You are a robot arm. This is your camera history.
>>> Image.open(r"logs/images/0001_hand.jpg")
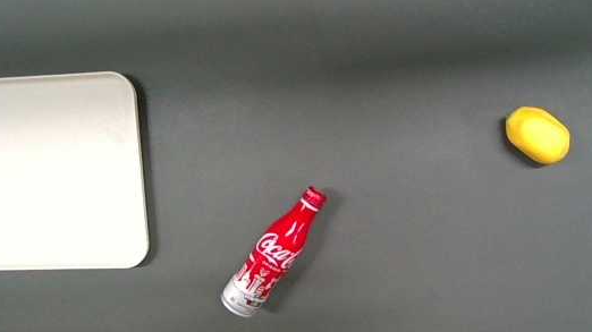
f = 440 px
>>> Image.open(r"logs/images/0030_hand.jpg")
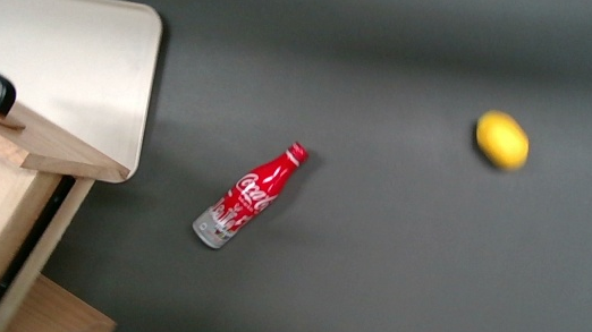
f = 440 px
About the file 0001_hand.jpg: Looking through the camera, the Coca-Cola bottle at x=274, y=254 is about 546 millimetres away.
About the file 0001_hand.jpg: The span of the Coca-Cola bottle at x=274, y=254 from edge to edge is 52 millimetres.
